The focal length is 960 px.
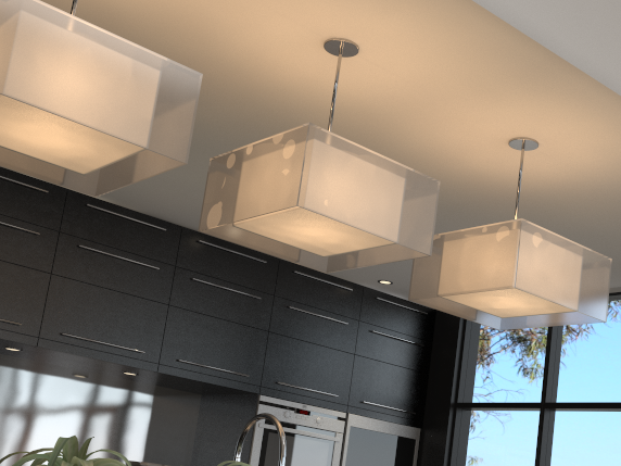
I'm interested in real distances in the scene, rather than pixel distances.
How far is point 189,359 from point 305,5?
3038mm

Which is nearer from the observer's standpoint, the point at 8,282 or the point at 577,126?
the point at 577,126

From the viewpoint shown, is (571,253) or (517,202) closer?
(571,253)

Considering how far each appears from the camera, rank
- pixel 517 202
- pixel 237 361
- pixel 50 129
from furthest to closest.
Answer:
pixel 237 361
pixel 517 202
pixel 50 129

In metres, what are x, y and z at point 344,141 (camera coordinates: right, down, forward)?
(0.10, -0.27, 2.90)

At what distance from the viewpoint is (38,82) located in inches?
92.4

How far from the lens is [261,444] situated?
589cm

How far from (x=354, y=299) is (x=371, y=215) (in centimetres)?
362

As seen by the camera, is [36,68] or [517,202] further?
[517,202]

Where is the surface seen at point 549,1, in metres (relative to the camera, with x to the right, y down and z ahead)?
(0.77, -0.74, 3.14)

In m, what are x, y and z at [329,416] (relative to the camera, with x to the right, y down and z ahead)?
(0.12, 1.21, 6.24)

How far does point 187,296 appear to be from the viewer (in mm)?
5727

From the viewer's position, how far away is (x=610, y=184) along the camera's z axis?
4.12 meters

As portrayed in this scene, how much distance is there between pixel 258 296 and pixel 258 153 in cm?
310

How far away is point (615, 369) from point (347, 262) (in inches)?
117

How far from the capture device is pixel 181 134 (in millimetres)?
2564

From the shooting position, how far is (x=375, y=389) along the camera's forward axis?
651cm

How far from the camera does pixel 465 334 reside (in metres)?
6.74

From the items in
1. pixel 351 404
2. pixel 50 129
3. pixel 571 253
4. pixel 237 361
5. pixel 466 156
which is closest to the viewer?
pixel 50 129

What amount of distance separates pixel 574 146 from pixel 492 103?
0.47m

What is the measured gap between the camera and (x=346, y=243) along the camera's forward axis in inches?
125

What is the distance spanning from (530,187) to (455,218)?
25.8 inches

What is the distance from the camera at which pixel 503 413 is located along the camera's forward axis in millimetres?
6310
